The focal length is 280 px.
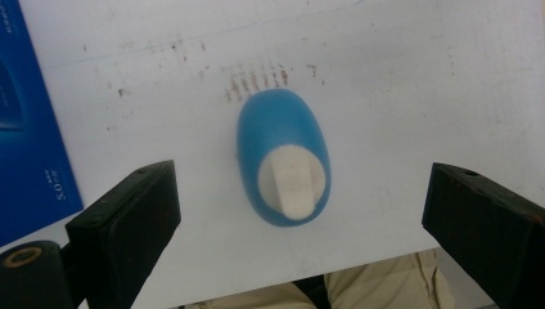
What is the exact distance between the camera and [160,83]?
1.003 ft

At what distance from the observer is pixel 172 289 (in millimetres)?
328

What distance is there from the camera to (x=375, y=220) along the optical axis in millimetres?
337

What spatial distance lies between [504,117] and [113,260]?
0.424 m

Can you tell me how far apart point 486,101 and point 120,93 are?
42.5 centimetres

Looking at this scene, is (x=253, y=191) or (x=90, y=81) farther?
(x=90, y=81)

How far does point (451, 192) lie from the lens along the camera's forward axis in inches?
3.26

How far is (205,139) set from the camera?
0.315m

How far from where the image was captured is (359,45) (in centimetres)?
31.5

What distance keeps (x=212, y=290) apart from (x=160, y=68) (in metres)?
0.263

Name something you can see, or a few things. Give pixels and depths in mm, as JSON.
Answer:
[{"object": "blue box", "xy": [26, 128], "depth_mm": 261}, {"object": "blue bottle", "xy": [282, 125], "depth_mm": 151}, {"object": "white cap", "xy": [291, 182], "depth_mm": 126}, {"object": "white mat", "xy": [384, 97], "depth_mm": 322}]

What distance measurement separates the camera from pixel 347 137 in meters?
0.324

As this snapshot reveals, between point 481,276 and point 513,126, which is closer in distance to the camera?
point 481,276

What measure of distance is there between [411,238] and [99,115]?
394 mm

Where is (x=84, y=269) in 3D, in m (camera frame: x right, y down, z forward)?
(-0.042, 0.026, 0.062)

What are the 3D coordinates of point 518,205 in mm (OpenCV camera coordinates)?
(59, 12, 66)

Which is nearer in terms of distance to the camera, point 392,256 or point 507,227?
point 507,227

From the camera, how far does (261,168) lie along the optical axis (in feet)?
0.443
